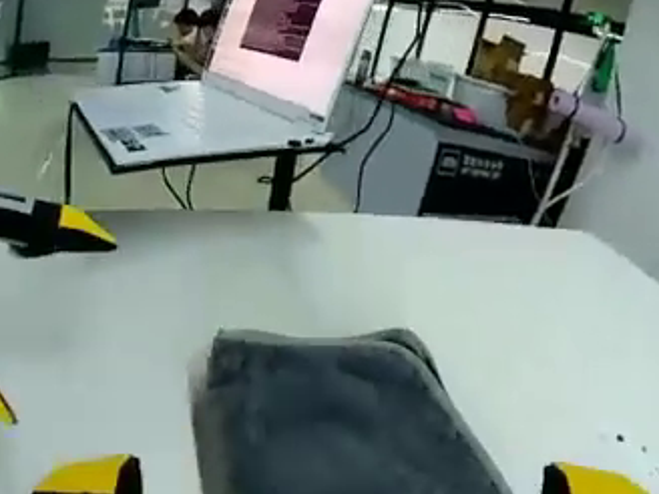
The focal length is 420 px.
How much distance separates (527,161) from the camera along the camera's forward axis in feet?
7.496

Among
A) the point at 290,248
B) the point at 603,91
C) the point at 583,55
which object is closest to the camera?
the point at 290,248

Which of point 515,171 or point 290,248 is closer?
point 290,248

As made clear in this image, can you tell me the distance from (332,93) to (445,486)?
1.394 feet

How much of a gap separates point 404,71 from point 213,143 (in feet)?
8.253

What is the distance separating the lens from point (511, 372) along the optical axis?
1.254 ft

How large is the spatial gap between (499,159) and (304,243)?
201.2 cm

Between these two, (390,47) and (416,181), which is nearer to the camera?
(416,181)

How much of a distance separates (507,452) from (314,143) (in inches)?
15.21

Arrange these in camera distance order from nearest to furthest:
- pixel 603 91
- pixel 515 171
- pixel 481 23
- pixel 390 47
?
pixel 603 91, pixel 515 171, pixel 481 23, pixel 390 47

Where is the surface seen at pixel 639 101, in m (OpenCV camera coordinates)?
(1.859, -0.902, 1.935)

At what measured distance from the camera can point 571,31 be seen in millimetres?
2867

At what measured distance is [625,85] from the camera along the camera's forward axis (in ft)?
6.565

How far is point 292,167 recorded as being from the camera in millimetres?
705

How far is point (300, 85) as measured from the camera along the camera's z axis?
1.686 feet

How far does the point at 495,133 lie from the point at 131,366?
2298mm

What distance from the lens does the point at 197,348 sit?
1.092 feet

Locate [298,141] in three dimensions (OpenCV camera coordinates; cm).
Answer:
(-3.6, -12.0, 47.1)

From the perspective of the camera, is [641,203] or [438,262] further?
[641,203]

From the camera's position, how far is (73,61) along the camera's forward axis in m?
4.967

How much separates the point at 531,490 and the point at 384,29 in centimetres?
598.7

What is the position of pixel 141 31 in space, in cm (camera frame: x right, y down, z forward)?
(-151.9, -174.4, 284.4)

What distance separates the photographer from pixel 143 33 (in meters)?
2.865
